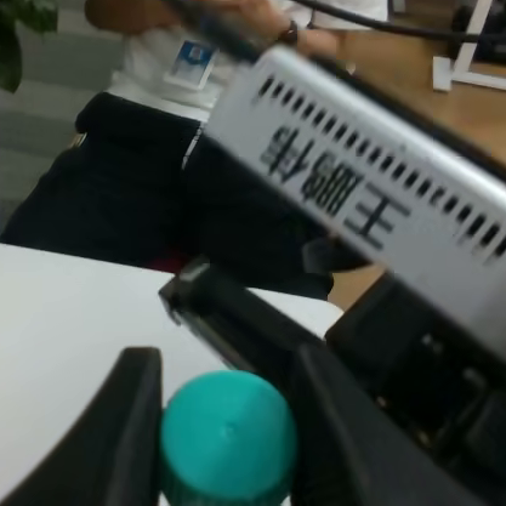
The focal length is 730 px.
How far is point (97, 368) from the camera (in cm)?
55.8
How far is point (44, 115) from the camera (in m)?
1.84
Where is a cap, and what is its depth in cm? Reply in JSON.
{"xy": [228, 432], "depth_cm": 11.2}
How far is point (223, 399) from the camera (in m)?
0.12
